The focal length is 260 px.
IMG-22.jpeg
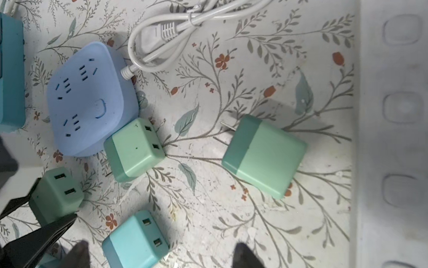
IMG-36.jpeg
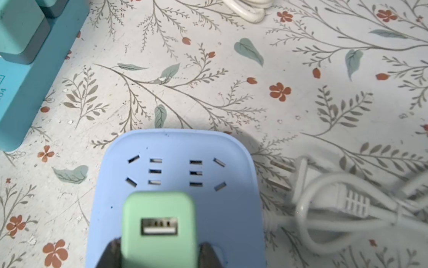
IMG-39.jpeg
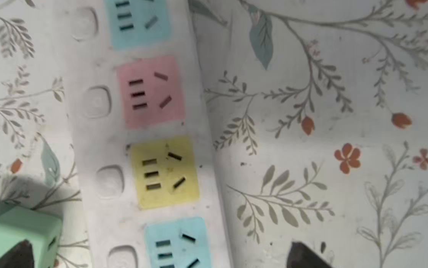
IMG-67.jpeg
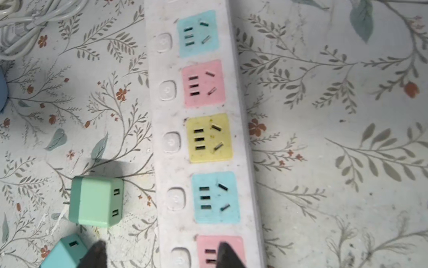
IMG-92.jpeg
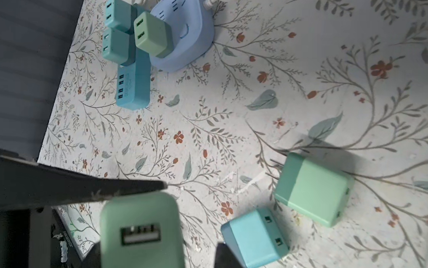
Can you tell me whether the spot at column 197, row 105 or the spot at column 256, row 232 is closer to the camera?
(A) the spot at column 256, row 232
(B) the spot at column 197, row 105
A
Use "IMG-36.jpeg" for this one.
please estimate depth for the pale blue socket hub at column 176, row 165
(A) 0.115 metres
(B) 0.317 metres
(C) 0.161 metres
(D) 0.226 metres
C
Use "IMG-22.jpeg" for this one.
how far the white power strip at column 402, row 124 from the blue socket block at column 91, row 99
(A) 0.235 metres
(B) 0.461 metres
A
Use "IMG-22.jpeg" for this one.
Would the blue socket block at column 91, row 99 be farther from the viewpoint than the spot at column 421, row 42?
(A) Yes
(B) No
A
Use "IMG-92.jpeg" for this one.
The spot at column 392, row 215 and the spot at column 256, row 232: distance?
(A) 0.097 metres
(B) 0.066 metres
A
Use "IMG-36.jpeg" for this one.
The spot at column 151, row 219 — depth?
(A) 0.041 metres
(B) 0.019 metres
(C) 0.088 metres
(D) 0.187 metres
C
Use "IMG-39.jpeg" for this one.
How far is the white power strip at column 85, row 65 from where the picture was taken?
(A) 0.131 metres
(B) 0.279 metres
A
